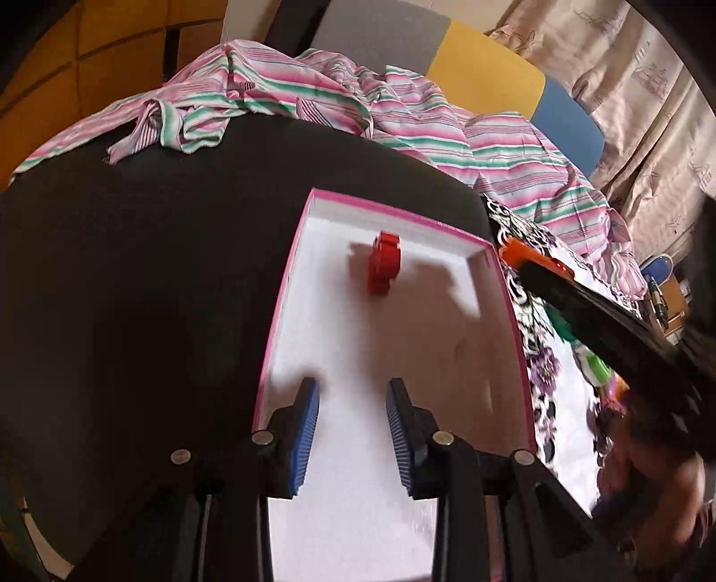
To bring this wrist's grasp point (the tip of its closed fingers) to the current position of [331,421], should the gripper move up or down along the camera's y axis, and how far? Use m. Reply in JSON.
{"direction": "down", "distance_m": 0.032}

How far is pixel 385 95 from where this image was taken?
18.81 inches

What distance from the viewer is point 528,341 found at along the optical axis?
9.94 inches

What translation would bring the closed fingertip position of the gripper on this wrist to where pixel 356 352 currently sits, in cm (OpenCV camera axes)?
(0.4, -0.8, 5.8)

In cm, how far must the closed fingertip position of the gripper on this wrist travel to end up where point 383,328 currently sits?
7.9

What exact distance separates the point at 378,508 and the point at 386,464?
30 millimetres

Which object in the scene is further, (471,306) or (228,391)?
(471,306)

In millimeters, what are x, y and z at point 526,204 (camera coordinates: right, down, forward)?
(432, -268, 544)

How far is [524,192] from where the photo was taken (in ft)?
1.749

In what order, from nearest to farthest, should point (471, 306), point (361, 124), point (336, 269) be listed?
point (336, 269), point (471, 306), point (361, 124)

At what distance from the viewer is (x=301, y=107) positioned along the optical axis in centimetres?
37.2

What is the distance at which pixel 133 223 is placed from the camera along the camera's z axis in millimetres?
188

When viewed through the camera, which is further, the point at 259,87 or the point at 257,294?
the point at 259,87

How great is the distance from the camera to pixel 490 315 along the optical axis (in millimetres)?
233

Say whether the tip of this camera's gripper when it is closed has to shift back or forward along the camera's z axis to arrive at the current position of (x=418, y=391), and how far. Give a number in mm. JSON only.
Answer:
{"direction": "forward", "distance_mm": 55}

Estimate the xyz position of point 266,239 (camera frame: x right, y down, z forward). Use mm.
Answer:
(-72, -62, 220)

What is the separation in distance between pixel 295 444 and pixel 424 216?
0.958ft

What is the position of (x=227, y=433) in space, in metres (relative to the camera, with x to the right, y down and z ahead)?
(-0.076, 0.073, 0.143)

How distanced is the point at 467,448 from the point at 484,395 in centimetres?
15.1

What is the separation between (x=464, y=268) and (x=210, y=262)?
238 mm

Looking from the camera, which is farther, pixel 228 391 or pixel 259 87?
pixel 259 87

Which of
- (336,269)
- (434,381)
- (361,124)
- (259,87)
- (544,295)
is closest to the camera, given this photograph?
(544,295)

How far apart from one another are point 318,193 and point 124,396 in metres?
0.219

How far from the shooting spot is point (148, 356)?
14.7cm

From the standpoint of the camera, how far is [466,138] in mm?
548

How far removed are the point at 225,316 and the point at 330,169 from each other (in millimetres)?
221

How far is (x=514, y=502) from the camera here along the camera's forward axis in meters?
0.049
